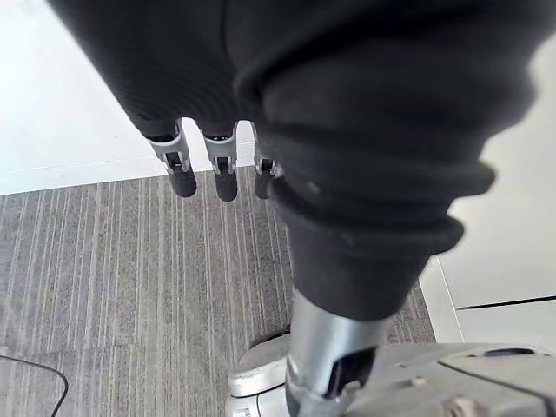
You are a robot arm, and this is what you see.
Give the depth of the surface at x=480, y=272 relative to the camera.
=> 421 millimetres.
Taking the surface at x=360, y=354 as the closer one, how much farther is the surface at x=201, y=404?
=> 479 millimetres.
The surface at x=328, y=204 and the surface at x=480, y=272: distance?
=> 476 millimetres.
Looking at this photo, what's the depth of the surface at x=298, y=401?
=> 91 millimetres.
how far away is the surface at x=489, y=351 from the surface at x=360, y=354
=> 121 millimetres.
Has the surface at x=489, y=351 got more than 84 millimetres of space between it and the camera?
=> Yes.
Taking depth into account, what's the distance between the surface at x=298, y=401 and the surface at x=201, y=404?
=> 600 millimetres.
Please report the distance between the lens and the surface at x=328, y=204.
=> 66 millimetres.
